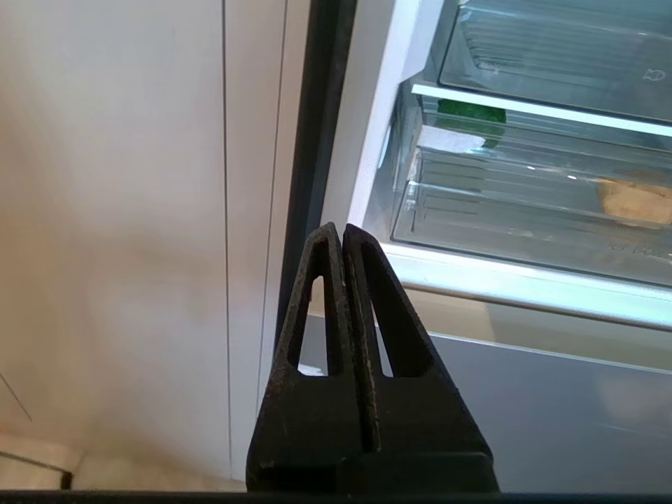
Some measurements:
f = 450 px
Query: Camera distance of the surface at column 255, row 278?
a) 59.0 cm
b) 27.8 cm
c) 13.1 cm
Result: a)
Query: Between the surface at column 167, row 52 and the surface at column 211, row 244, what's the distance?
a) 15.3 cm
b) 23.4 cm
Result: b)
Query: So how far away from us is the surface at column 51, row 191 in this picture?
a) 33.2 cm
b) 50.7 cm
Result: b)
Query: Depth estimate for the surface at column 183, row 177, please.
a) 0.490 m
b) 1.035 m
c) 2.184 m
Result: a)
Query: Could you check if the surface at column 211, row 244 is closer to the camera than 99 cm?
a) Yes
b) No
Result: a)
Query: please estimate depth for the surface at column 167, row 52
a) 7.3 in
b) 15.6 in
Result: b)
